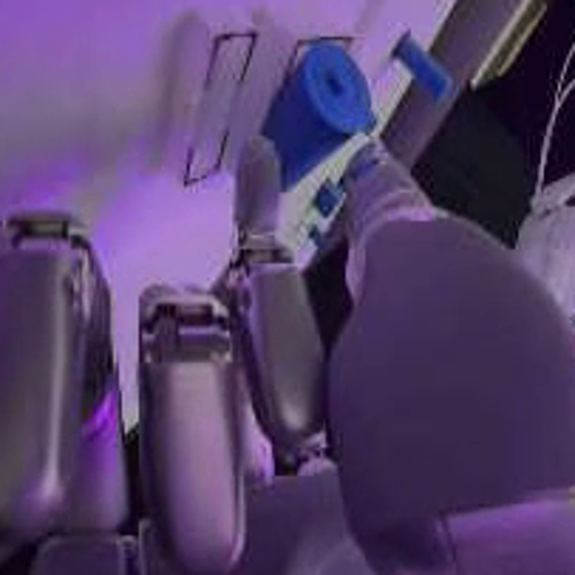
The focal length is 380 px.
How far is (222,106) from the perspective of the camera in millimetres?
128

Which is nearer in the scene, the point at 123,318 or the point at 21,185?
the point at 21,185

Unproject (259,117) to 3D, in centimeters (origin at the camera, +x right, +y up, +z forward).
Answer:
(-1.2, 5.5, 14.7)

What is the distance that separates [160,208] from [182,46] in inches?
2.57

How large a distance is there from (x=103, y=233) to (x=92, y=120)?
0.047 m

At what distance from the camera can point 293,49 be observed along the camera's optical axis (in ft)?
0.415

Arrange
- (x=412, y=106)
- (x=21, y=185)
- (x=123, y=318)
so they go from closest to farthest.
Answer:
(x=21, y=185) → (x=123, y=318) → (x=412, y=106)

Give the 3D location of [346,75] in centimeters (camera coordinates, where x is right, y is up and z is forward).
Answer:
(2.2, 6.6, 13.7)

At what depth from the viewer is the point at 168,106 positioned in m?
0.126

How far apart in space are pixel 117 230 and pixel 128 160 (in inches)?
1.22

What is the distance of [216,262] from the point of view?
25.2cm

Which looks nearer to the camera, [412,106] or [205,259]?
[205,259]

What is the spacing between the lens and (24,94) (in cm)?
8.0

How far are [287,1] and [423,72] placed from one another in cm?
12.4

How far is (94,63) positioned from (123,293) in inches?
4.33

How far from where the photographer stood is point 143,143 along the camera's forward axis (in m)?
0.128

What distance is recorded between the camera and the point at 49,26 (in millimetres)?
74

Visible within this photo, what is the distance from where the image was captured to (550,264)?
271mm

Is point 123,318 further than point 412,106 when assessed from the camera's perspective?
No

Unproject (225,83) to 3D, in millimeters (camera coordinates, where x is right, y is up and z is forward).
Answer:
(-22, 55, 121)

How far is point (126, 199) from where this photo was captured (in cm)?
14.1

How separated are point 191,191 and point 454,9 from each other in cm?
28.0

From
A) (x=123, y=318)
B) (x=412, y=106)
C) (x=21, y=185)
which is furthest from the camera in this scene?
(x=412, y=106)
